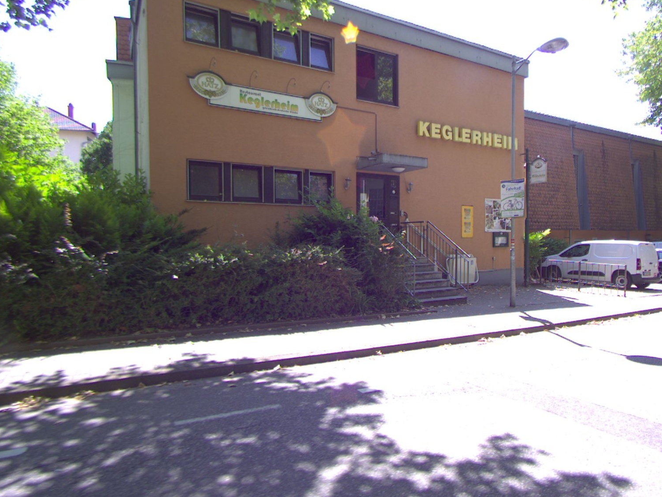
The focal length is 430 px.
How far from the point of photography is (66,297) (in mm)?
6324

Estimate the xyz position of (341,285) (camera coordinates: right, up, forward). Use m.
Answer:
(0.20, -0.69, 8.30)

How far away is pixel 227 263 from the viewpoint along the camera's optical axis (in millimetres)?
7168

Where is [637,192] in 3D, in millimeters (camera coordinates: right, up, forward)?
(18091, 3191, 24469)

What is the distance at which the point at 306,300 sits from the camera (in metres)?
7.86

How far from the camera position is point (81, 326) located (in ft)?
20.6

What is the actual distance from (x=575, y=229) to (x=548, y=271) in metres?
6.03

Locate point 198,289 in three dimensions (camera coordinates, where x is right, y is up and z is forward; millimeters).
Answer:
(-2097, -624, 7048)

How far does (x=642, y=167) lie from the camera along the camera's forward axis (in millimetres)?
24862

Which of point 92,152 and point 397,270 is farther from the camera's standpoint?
point 92,152

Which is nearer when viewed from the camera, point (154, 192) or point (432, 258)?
point (154, 192)

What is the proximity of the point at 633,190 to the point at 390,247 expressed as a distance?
75.9 ft

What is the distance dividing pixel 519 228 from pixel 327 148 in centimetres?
799

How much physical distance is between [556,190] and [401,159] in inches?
531

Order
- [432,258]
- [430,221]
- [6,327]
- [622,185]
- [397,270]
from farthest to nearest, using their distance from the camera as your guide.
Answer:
1. [622,185]
2. [430,221]
3. [432,258]
4. [397,270]
5. [6,327]

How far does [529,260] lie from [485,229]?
291cm

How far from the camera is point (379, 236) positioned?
848cm

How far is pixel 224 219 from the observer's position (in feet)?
34.1

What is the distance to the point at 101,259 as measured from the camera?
7.26 m

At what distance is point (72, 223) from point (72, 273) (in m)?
1.05

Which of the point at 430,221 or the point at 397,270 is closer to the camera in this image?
the point at 397,270

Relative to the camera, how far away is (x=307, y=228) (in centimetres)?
1014

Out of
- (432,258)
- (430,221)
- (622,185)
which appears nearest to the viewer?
(432,258)
